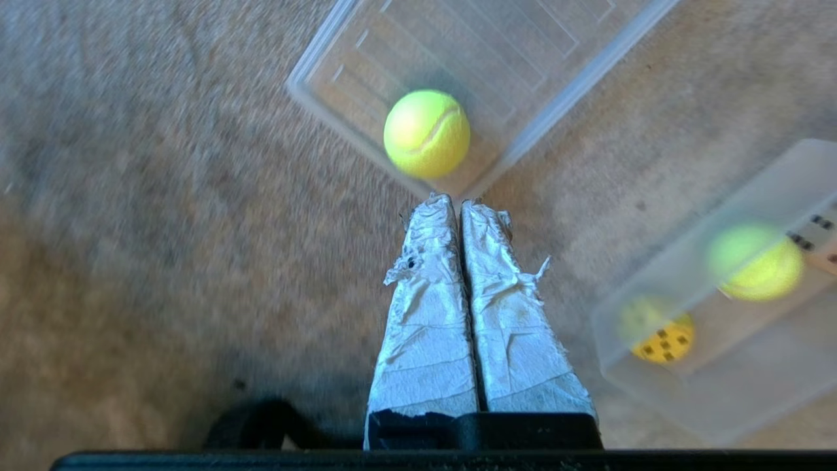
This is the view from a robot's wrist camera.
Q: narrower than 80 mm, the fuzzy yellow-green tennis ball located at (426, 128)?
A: yes
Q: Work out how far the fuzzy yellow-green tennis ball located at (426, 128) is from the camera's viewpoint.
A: roughly 0.294 m
